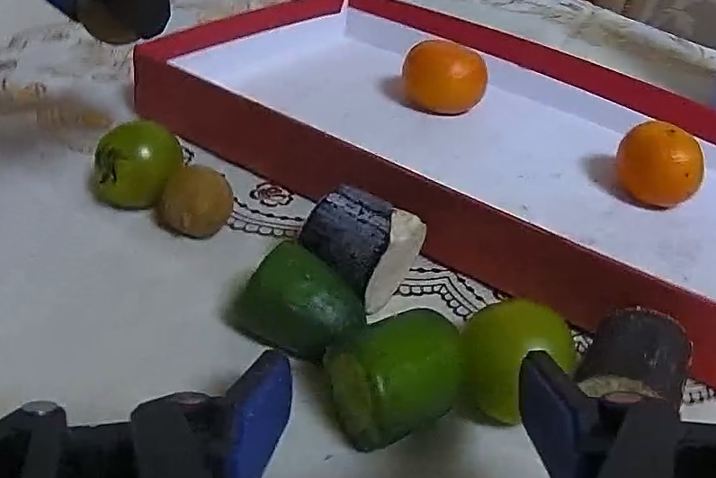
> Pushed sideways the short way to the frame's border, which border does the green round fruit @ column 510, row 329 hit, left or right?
right
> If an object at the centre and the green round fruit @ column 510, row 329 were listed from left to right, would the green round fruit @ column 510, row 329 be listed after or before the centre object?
after
